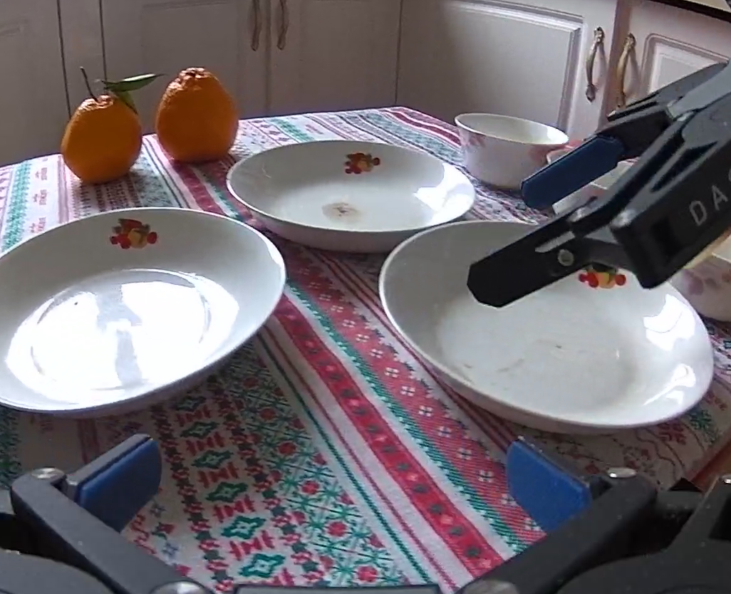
Estimate the camera's range to the white bowl at column 509, row 148.
A: 435 millimetres B: 1702 millimetres C: 3365 millimetres D: 861 millimetres

A

For the surface at column 266, row 545 and the patterned tablecloth at column 313, row 478, which is farther from the camera?
A: the patterned tablecloth at column 313, row 478 B: the surface at column 266, row 545

A

Give me the depth of the surface at column 467, row 127.
A: 455 millimetres B: 322 millimetres

A

Could you estimate how far the surface at column 487, row 564 is from the camera?
A: 337 millimetres B: 678 millimetres C: 167 millimetres D: 1365 millimetres

C

